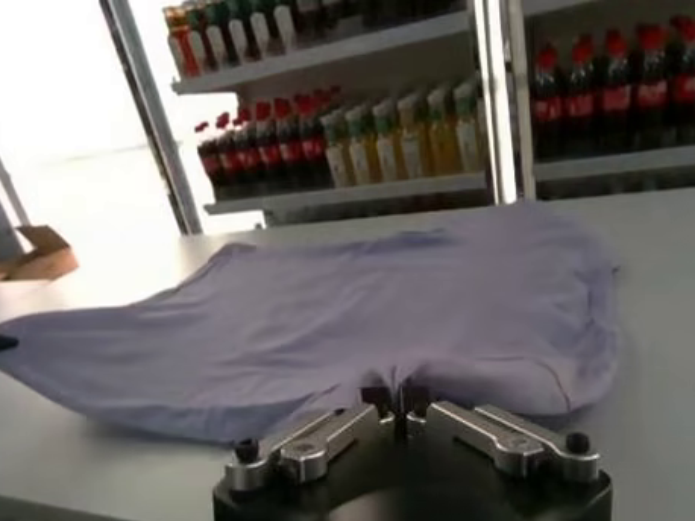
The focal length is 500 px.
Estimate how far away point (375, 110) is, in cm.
128.0
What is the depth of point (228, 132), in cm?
147.1
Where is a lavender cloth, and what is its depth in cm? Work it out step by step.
Location: (463, 306)
Edges: (1, 352), (614, 302)
Apparent size = √((614 - 1)² + (352 - 302)²) = 615 px
True size ≈ 54.7 cm
Depth = focal length · true size / apparent size = 500 · 54.7 / 615 = 44.5 cm
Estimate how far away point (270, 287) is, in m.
0.63
